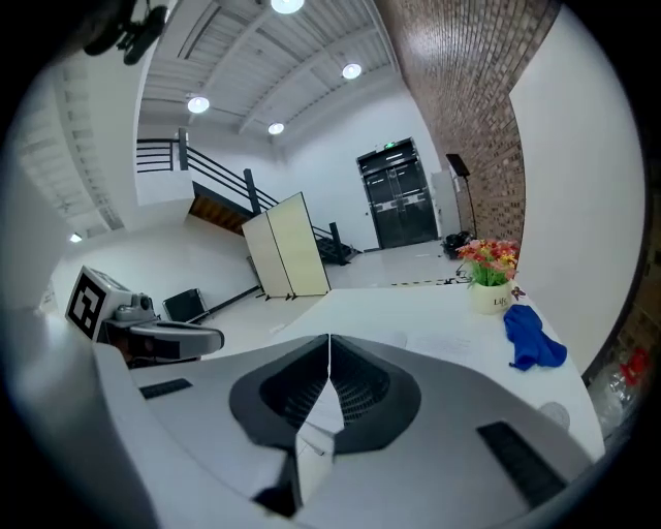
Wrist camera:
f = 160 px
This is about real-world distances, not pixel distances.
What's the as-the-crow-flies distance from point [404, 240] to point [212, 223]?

594 cm

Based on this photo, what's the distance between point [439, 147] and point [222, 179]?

580 cm

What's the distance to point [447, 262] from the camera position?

254 cm

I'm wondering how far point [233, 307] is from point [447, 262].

491 cm

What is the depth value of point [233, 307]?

349 cm

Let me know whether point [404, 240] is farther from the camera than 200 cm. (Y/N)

Y

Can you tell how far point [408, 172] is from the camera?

419 cm

